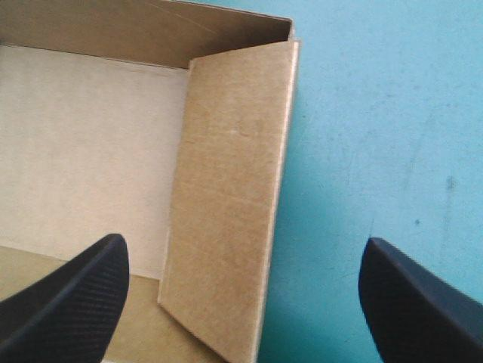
Q: left or right to line up w/ the box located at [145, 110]?
A: left
Q: Would a 400 mm advance of the TCP along its approach vector fall short of the box? (yes/no)
A: No
Q: Seen from my wrist camera, is the box above or below my line, and how far in mm?
A: 5 up
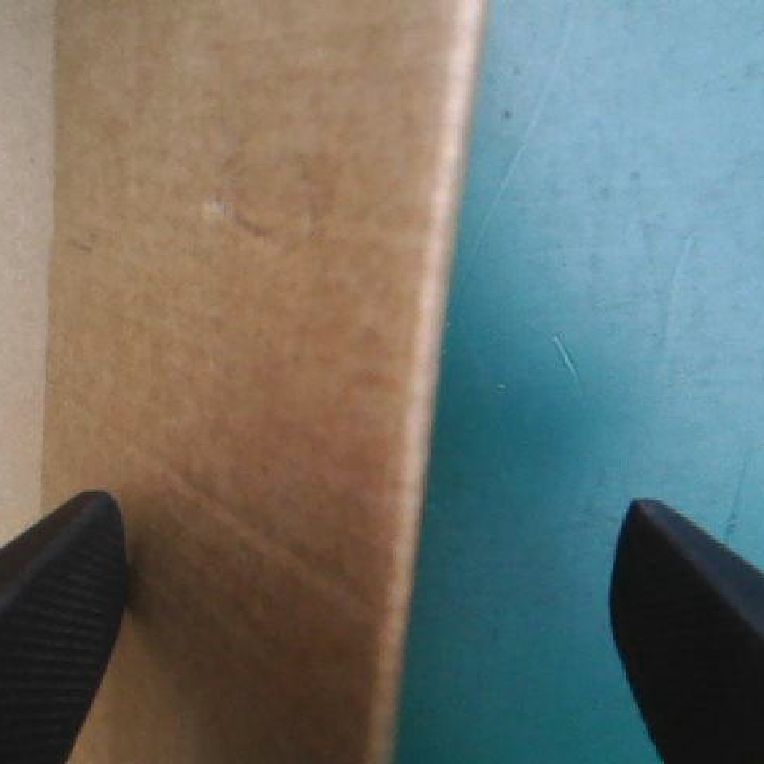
Q: left or right to line up w/ the teal-green cover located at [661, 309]?
A: right
Q: Would a 32 mm advance of the TCP along its approach vector fall short of the teal-green cover? (yes/no)
A: Yes
Q: Seen from my wrist camera, is the teal-green cover above or below my line, and how far in mm?
A: 18 up
